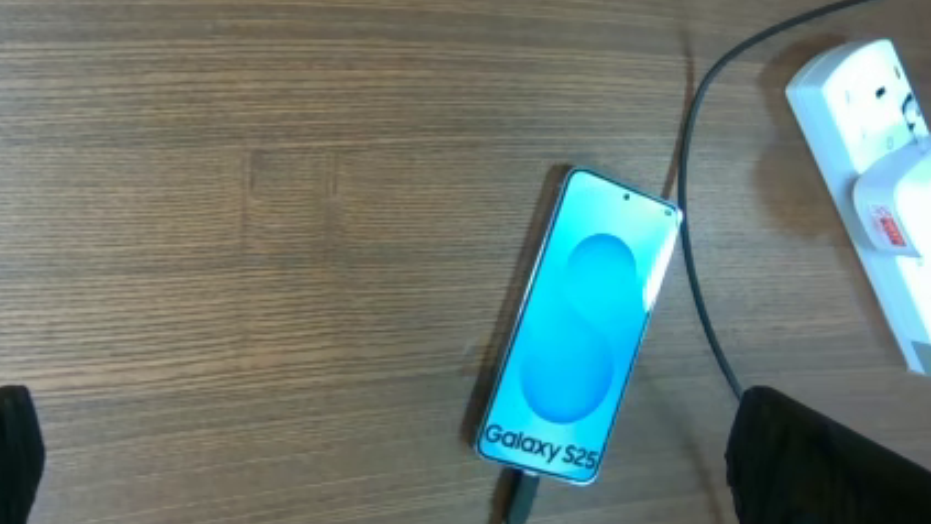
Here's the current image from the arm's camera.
**Question:** Is the socket neither left of the centre nor in the exact middle of the photo?
**Answer:** yes

**Question:** After mirroring the image horizontally, which of the two has the larger x coordinate, the phone or the socket?
**Answer:** the phone

**Question:** Is the phone neither right of the centre nor in the exact middle of the photo?
**Answer:** no

**Question:** Viewing this photo on a small screen that starts at the top and scrolls down, which of the phone or the socket comes into view first?
**Answer:** the socket

